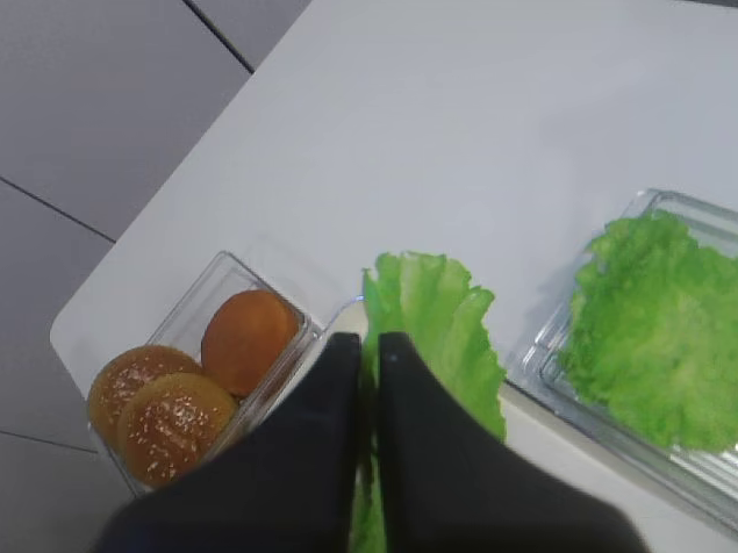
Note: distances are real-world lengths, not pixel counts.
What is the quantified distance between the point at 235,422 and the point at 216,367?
0.065 metres

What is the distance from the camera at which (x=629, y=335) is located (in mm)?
321

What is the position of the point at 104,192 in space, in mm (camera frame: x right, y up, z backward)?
(-451, 144, -971)

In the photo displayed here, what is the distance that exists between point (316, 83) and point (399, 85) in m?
0.115

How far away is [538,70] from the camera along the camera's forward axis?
1.619 feet

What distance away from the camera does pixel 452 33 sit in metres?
0.567

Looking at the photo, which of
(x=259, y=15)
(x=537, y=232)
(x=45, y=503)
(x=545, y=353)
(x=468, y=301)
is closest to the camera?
(x=468, y=301)

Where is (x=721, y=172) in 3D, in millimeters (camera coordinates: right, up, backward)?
(236, 70, -380)

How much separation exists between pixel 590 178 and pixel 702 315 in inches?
5.76

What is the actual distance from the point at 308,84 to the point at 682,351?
0.486 m

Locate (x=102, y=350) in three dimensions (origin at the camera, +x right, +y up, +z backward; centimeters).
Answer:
(-28.3, -7.8, -61.2)

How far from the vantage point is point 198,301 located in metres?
0.516

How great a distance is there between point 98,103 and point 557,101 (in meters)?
0.741

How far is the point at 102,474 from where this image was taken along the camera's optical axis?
4.246 feet

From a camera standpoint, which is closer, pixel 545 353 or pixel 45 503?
pixel 545 353

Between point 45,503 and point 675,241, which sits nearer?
point 675,241

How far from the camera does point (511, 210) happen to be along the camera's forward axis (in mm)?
445

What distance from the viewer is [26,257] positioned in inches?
36.92

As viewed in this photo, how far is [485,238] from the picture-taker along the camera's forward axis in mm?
446

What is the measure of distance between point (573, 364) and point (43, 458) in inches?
47.01

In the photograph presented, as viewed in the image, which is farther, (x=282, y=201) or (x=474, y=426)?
(x=282, y=201)

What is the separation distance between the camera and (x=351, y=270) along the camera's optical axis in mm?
496

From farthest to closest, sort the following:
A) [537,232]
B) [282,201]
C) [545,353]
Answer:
[282,201], [537,232], [545,353]
